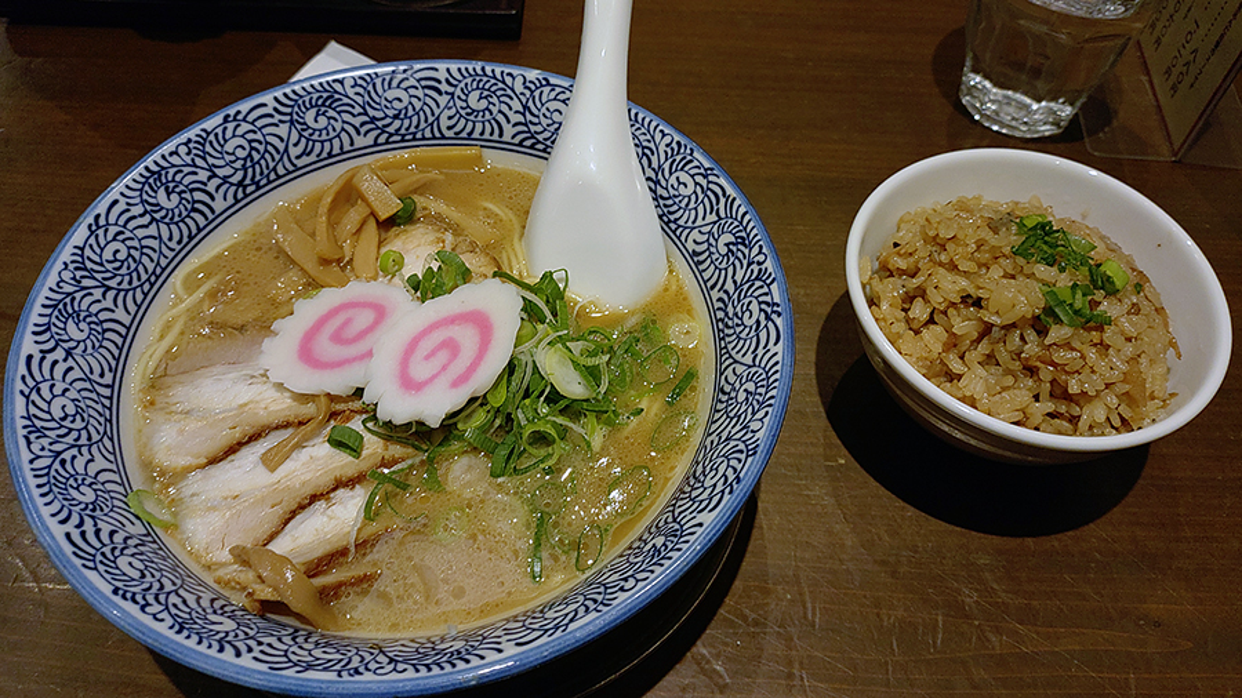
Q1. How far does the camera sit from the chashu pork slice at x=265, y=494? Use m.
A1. Approx. 0.241 m

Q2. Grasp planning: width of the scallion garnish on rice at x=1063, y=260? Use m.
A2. Approx. 0.026 m

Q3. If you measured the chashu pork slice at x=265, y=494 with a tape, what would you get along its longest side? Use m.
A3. Approx. 0.068 m

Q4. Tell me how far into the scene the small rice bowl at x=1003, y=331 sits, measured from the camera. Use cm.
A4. Approx. 25.8 cm

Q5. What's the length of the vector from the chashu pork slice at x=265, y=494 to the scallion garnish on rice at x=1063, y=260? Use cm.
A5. Approx. 24.4 cm

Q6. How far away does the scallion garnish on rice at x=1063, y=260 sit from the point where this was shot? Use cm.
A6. Approx. 26.4 cm

